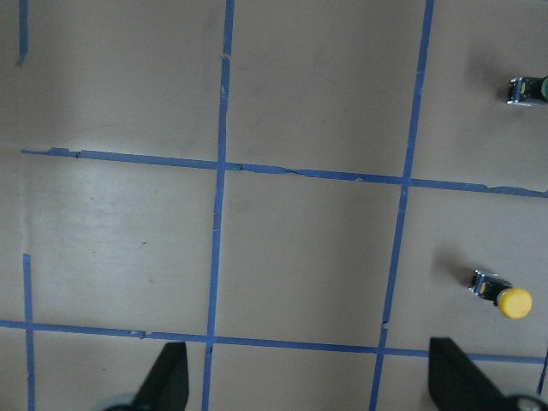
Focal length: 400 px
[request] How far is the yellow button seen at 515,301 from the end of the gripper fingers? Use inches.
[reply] 16.1 in.
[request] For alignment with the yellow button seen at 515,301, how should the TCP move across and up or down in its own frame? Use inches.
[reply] 10.5 in to the right, 3.5 in down.
